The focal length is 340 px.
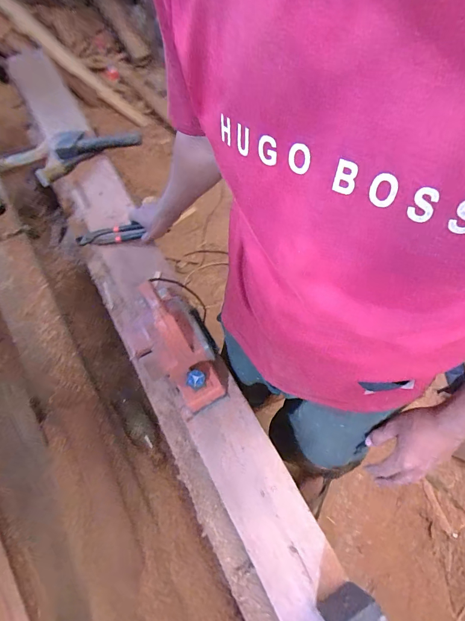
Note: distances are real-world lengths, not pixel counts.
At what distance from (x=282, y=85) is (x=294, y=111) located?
0.014m

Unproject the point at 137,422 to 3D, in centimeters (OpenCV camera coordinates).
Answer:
(-23.4, 27.7, 84.6)

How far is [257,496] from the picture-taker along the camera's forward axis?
593 mm

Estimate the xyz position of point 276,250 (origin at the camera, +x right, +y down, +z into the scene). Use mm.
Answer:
(35, -48, 274)

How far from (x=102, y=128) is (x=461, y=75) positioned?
2.417 metres

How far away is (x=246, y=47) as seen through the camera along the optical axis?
19.3 centimetres

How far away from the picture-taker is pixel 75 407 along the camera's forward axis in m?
0.733

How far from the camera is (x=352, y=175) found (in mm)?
189

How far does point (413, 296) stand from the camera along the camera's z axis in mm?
228

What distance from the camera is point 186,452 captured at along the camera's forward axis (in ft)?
2.271

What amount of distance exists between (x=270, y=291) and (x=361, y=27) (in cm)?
20.7

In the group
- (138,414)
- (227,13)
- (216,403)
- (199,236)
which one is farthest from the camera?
(199,236)

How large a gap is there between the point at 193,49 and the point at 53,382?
74.8 centimetres

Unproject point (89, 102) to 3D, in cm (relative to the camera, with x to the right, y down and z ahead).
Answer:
(-91.2, -132.7, 218.5)

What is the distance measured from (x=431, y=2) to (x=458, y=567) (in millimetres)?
1546

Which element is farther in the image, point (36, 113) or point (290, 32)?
point (36, 113)

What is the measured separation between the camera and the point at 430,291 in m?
0.217

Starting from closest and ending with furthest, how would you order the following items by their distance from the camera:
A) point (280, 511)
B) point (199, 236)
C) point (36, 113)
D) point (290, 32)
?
point (290, 32)
point (280, 511)
point (36, 113)
point (199, 236)

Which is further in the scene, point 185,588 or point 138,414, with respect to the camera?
point 138,414

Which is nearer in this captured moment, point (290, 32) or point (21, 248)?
point (290, 32)

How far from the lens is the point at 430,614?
3.619 ft

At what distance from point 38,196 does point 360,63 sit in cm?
155.1

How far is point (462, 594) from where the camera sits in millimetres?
1110
